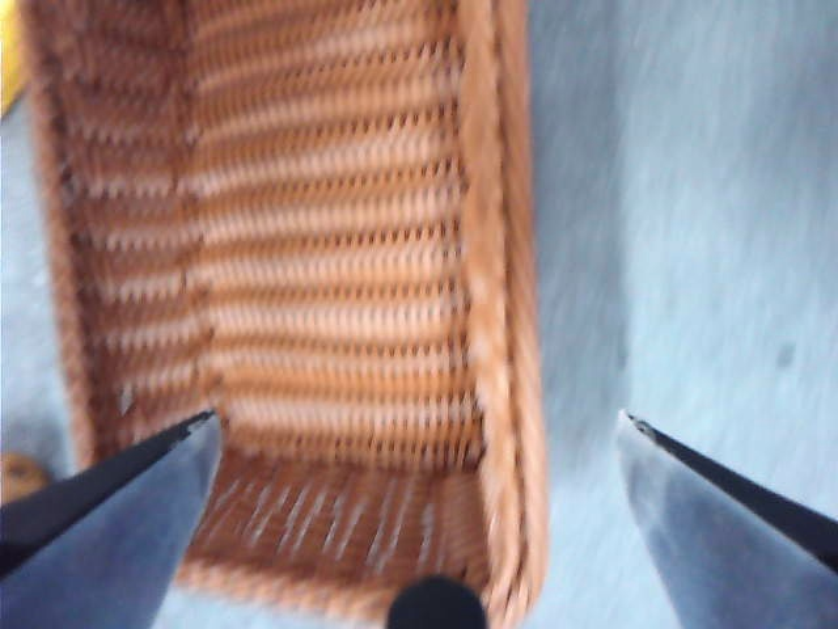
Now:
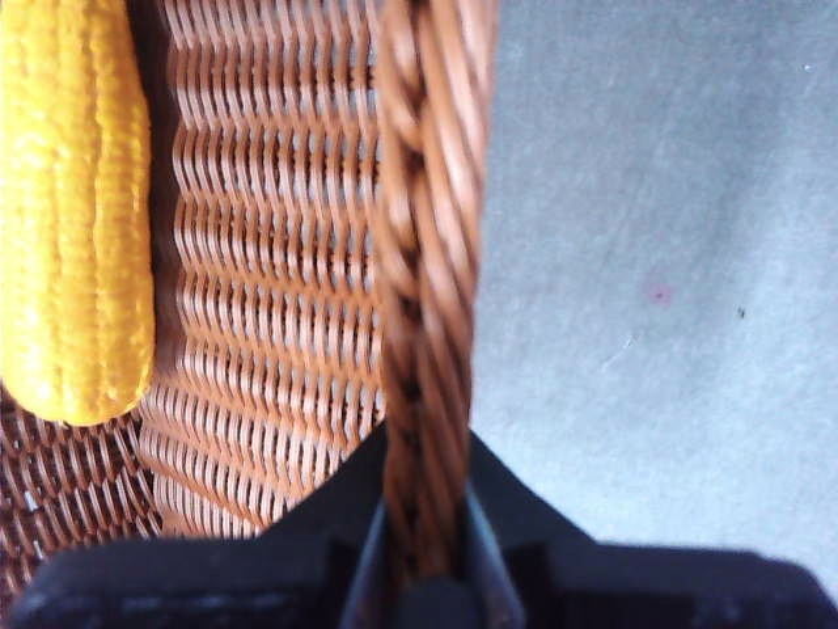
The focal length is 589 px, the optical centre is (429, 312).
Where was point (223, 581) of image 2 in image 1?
on the gripper
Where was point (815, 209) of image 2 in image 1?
[679, 217]
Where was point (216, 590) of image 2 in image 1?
on the gripper
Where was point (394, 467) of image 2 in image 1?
on the gripper
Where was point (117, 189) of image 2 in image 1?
out of view
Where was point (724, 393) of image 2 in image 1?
[619, 461]
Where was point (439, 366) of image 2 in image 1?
moved
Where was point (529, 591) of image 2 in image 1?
on the gripper
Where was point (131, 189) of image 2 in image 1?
out of view
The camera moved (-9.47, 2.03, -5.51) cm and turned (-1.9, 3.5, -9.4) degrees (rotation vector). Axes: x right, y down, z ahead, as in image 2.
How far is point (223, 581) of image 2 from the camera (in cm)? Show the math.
Match in image 1: it moves with the camera, so can't triangulate
Depth by eye ≈ 5.3 cm
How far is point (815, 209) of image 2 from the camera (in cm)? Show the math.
Match in image 1: (679, 217)
Lens distortion: small
With the camera's turn undone = (679, 217) rotated by (1.9, -3.5, 9.4) degrees = (652, 238)
Shift in x = 652 − 815 = -163 px
Pixels from centre = 652 − 429 = 223 px
Depth = (focal length × move right − pixels from centre × move ahead) ÷ shift = (589 × (-9.47) − 223 × (-5.51)) ÷ (-163) = (-5577.83 − (-1228.73)) ÷ (-163) = -4349.1 ÷ (-163) = 26.7 cm
